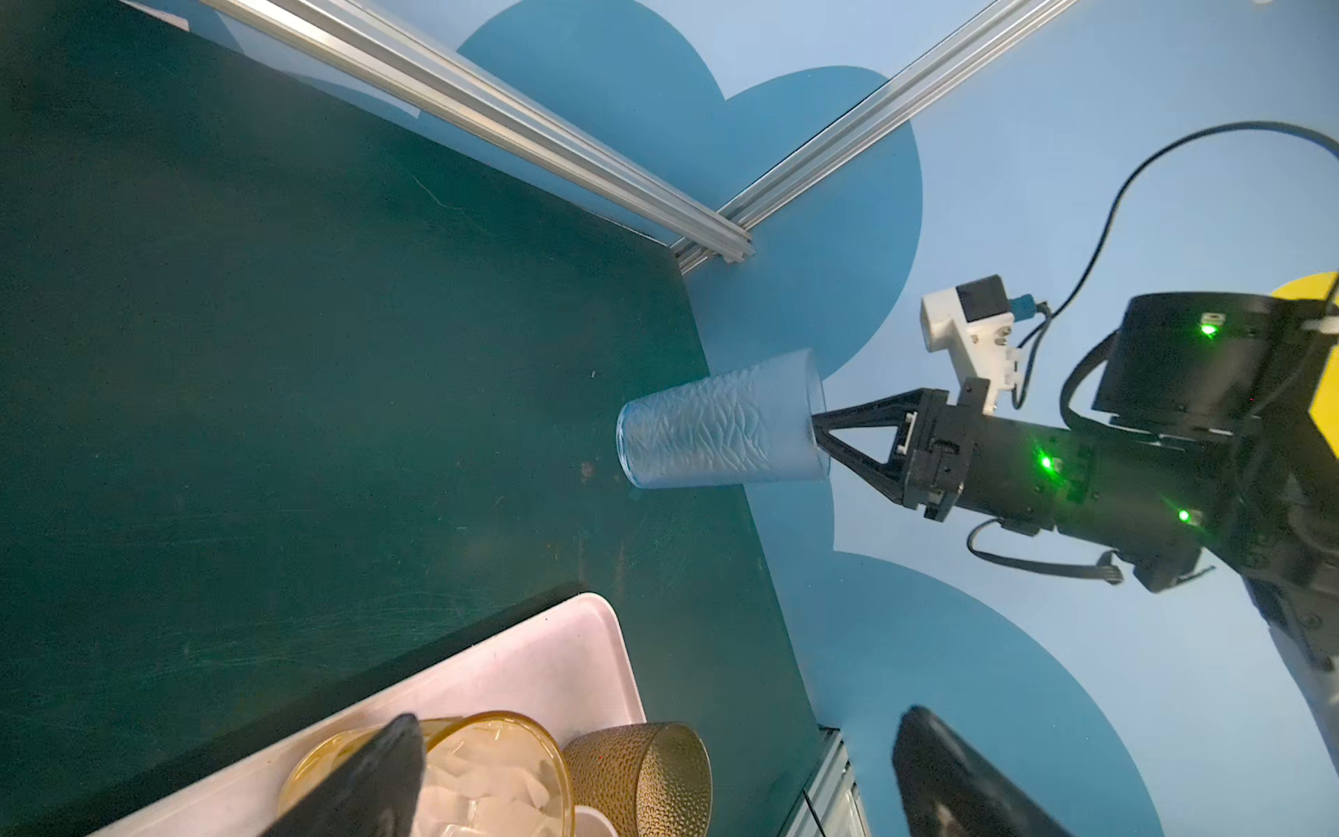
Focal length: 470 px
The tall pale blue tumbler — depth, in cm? 32.9 centimetres
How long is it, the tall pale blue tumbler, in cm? 15.7 centimetres
